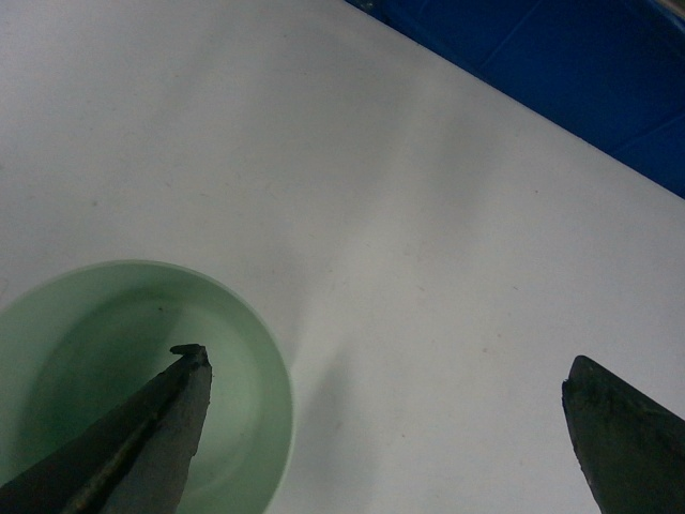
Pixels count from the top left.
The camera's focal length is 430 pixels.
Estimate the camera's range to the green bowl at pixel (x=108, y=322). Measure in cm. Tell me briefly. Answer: 18.5 centimetres or so.
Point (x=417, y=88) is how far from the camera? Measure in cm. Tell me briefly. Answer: The camera is 25.4 centimetres from point (x=417, y=88).
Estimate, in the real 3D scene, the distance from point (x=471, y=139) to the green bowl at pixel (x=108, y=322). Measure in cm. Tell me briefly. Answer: About 22.1 centimetres, straight-line.
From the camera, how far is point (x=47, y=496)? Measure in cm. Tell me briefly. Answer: About 6.0 centimetres from the camera.
